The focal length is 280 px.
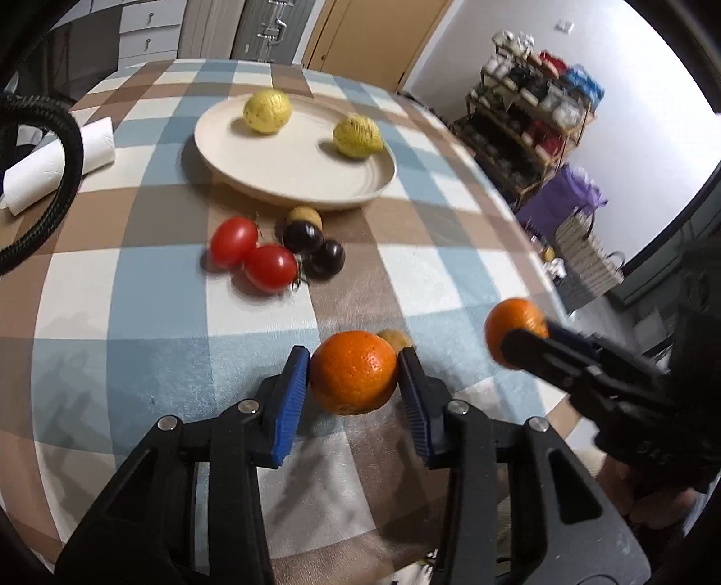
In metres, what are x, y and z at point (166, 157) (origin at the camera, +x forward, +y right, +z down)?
(0.192, -0.171, -0.114)

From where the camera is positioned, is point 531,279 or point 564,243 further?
point 564,243

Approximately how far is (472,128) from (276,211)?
1.698 metres

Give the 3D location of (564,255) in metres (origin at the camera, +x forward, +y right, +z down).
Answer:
(0.819, 0.799, -0.101)

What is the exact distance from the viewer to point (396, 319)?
0.195 m

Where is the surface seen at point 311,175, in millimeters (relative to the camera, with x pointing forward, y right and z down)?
(241, -39, -99)

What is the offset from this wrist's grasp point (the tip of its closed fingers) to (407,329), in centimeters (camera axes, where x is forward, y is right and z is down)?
(6.3, 3.9, -0.1)

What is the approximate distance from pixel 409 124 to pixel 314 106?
0.724 feet

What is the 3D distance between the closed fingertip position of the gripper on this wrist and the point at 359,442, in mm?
57

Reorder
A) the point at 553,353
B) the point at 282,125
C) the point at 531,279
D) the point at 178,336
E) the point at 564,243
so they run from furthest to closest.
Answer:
the point at 564,243 → the point at 531,279 → the point at 282,125 → the point at 178,336 → the point at 553,353

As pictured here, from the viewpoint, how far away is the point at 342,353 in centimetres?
10.9

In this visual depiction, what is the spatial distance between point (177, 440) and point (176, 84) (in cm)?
45.2

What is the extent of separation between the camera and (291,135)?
0.266 meters

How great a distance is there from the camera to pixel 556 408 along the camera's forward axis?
211mm

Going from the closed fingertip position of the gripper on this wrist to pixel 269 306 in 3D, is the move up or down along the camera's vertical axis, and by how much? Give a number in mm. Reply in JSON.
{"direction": "up", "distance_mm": 20}

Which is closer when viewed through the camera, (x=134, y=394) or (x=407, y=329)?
(x=134, y=394)

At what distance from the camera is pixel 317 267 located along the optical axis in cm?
17.9

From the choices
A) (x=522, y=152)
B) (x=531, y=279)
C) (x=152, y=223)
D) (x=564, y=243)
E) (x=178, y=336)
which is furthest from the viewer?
(x=522, y=152)

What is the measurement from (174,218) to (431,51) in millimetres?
2591

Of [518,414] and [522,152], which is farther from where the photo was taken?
[522,152]

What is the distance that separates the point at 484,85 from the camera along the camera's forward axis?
1.225m

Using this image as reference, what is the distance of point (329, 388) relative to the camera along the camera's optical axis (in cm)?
10.6

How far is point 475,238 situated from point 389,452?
0.253 m

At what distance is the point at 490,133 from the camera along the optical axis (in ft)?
4.420

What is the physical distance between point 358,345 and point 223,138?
237 mm

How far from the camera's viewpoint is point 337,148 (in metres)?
0.282

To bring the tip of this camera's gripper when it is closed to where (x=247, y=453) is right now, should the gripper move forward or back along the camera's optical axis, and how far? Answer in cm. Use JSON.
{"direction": "back", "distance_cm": 7.1}
